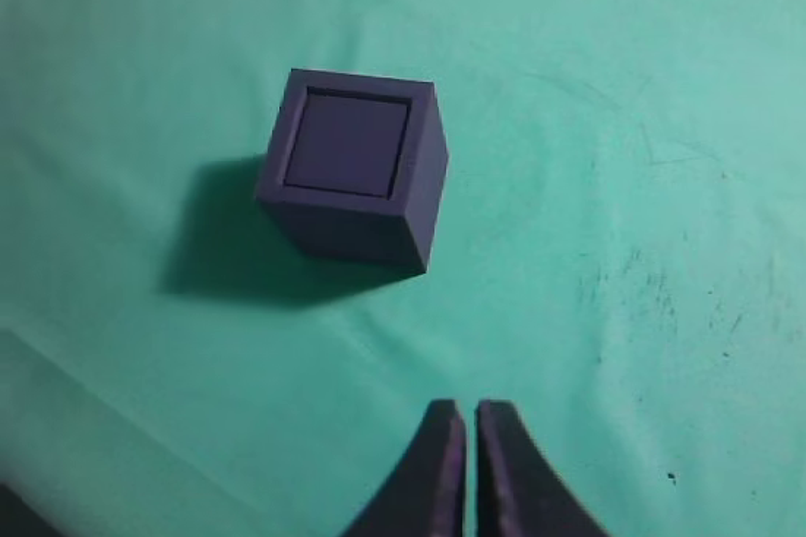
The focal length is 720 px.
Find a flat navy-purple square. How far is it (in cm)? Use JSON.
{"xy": [344, 144], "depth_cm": 37.6}
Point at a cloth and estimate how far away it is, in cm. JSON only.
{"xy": [656, 286], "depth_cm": 41.6}
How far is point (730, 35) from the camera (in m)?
0.478
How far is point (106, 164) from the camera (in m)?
0.477
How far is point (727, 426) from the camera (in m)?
0.381
